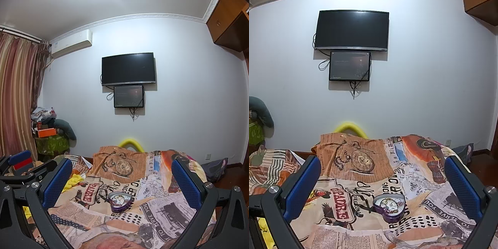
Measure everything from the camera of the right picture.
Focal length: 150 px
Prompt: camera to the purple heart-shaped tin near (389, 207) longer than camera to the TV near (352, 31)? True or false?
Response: false

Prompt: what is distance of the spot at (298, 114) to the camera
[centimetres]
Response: It's roughly 151.5 cm from the lens.

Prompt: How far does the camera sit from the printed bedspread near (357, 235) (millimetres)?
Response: The printed bedspread near (357, 235) sits about 329 mm away.

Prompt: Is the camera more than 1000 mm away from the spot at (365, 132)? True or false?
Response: true

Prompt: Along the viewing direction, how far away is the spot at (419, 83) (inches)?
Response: Approximately 61.8 in.

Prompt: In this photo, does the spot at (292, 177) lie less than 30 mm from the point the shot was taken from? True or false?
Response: false

